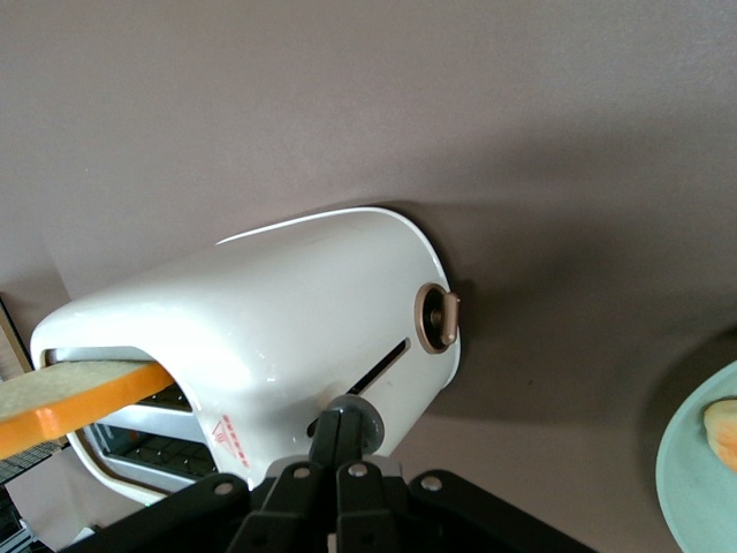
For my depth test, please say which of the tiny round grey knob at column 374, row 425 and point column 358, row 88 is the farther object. point column 358, row 88
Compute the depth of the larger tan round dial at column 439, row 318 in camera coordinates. 24.8 centimetres
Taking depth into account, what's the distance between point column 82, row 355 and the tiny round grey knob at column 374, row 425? 17.9 centimetres
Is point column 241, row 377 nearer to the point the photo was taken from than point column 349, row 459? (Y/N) N
